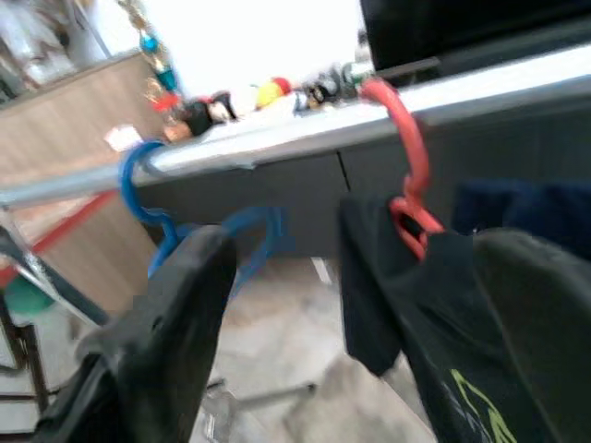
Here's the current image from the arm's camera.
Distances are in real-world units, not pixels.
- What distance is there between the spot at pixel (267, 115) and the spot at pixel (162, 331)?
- 107.6 centimeters
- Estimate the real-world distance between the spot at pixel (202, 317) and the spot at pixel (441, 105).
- 14.5 centimeters
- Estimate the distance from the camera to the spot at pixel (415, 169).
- 18.1 centimeters
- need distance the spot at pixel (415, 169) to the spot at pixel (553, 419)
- 12.3 centimeters
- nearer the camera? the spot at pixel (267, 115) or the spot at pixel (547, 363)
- the spot at pixel (547, 363)
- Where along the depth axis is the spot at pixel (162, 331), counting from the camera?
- 6.1 centimeters
